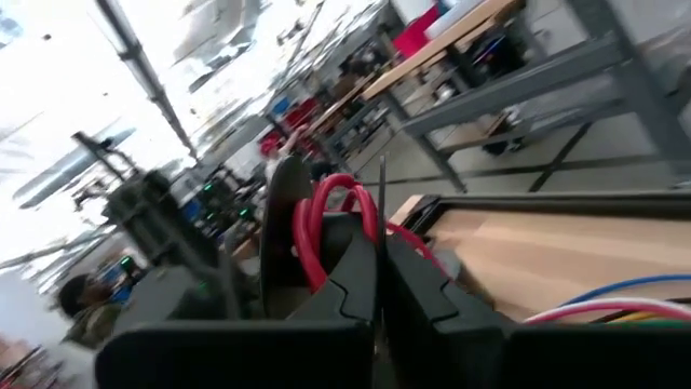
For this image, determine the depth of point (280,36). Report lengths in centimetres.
Somewhere near 532.1 cm.
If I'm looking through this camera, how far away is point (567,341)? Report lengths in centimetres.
Estimated at 3.5 cm.
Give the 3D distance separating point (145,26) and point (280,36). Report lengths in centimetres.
Roughly 201.7 cm in a straight line.
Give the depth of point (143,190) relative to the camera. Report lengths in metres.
Looks like 0.396 m.
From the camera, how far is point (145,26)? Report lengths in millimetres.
Maybe 3805 mm.
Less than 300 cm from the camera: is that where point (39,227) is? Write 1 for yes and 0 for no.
0
